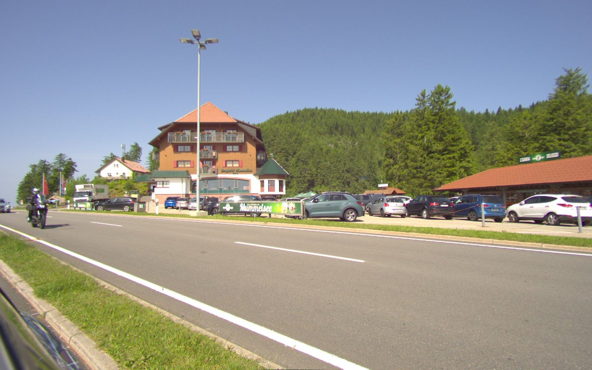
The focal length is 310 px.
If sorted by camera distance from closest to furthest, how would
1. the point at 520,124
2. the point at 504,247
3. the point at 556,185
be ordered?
the point at 504,247
the point at 556,185
the point at 520,124

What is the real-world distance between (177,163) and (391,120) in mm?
43599

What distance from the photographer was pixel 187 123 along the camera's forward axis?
56860mm

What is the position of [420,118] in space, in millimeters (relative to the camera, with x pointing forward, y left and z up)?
(56353, -23674, 11694)

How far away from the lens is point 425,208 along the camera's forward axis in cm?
2040

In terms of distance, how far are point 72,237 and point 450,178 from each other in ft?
175

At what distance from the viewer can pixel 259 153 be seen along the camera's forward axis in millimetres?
59753

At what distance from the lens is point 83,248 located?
320 inches

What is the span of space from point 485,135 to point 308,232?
241 feet

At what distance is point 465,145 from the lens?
177ft

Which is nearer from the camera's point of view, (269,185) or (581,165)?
(581,165)

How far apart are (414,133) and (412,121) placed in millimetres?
9065

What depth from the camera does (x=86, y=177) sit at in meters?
79.3

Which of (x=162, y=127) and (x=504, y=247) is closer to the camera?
(x=504, y=247)

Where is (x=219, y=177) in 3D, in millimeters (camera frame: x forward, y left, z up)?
(58524, 13640, 1171)

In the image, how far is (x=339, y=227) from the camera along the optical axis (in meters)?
11.1

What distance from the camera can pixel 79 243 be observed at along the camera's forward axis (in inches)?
362

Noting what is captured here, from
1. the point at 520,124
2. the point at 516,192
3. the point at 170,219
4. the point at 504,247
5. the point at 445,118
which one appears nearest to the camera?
the point at 504,247

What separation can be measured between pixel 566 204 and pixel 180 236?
18414 mm

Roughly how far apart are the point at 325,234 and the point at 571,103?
60.3 meters

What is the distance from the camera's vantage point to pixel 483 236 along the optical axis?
8.21 meters

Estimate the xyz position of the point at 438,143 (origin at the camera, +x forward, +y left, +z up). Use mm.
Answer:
(52365, -25085, 6756)

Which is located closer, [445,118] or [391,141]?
[445,118]
